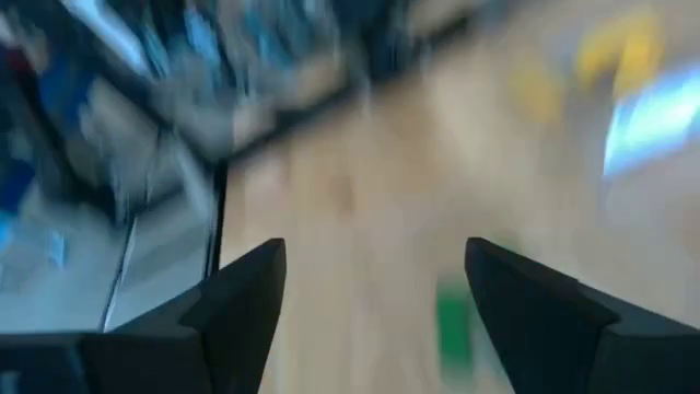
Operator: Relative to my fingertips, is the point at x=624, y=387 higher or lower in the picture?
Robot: lower
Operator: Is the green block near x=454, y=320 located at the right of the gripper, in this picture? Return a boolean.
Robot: true
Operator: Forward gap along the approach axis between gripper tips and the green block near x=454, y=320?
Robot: 15.5 cm
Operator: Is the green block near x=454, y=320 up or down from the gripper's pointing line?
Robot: down
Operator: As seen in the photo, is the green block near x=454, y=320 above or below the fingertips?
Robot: below
